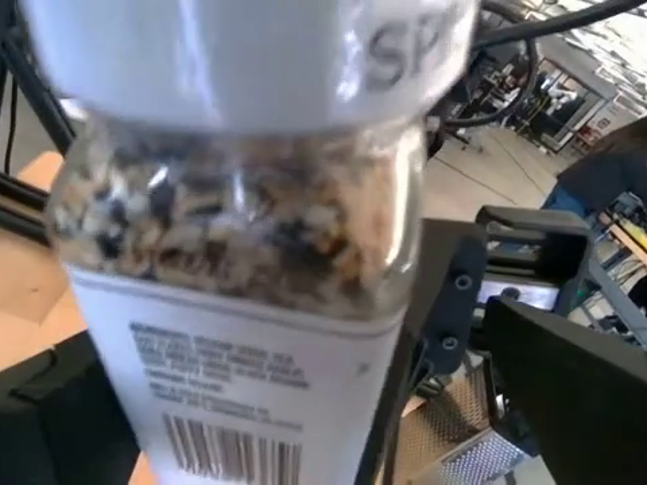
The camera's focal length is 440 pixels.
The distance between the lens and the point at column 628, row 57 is 164 inches.
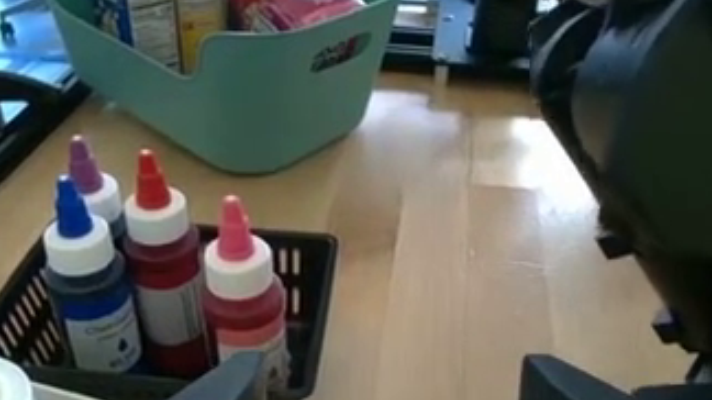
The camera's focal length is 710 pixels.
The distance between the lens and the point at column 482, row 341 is 15 inches.
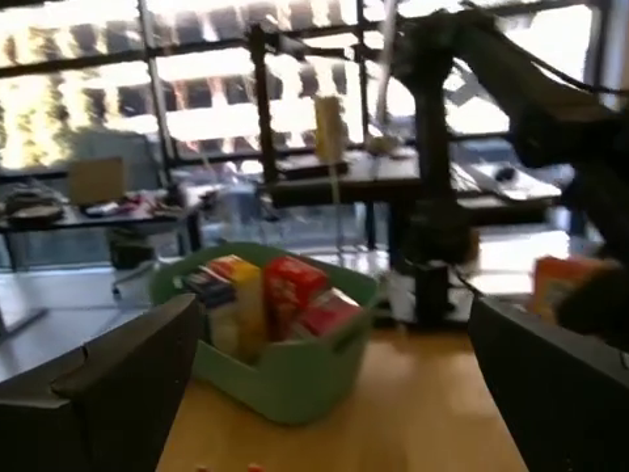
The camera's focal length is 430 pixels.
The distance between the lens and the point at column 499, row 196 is 42 inches.
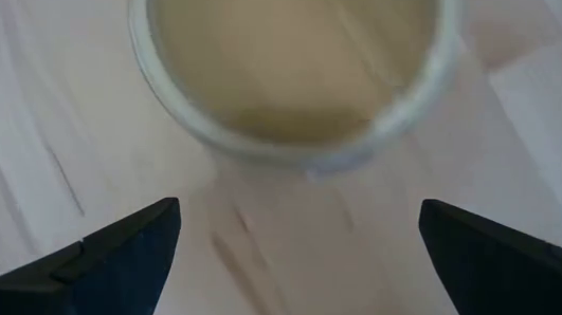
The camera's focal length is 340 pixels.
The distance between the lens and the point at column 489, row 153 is 7 inches.
